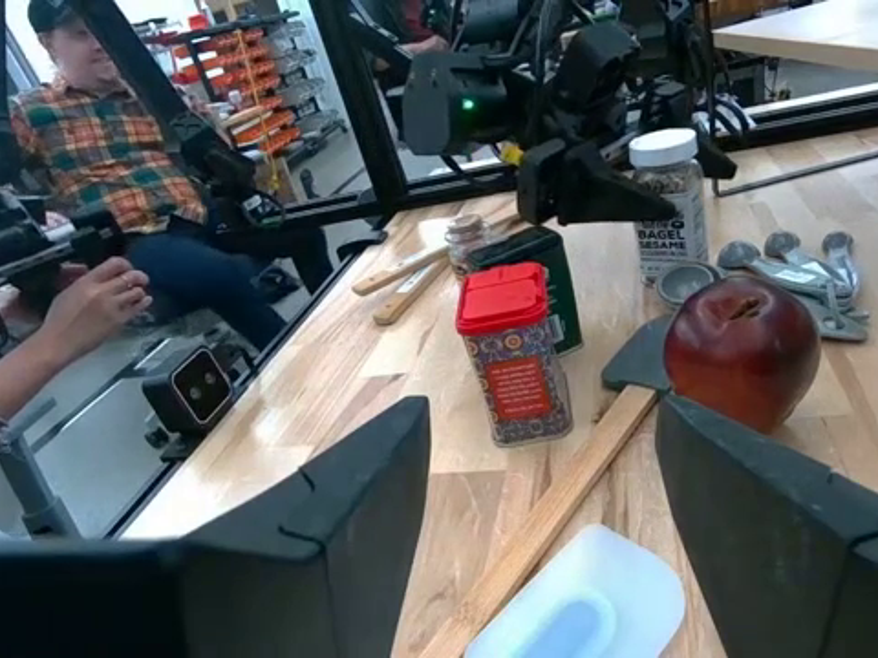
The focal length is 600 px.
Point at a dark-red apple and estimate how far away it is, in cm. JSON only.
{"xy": [741, 348], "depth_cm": 25.2}
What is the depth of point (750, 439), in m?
0.085
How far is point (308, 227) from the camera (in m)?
0.841
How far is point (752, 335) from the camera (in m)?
0.251
